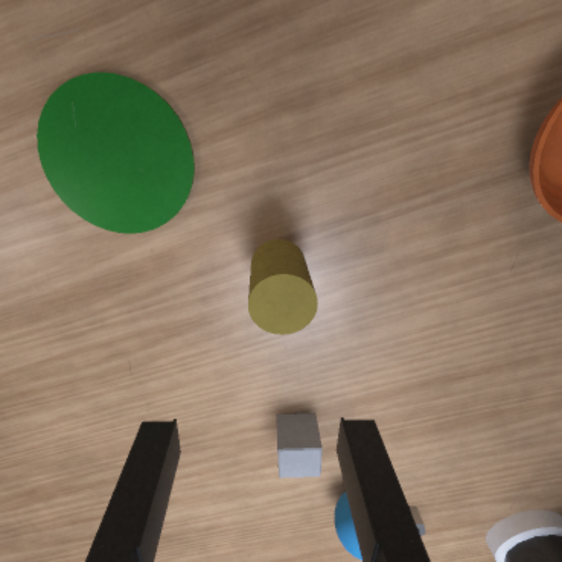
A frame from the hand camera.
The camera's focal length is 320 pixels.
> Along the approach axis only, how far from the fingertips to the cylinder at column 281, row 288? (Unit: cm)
7.2
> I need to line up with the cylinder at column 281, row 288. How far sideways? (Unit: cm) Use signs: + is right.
1.2
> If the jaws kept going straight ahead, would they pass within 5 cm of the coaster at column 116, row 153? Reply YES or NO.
NO
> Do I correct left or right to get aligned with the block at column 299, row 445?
right
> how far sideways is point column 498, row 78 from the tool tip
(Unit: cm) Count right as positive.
13.8
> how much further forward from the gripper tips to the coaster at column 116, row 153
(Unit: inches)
4.9
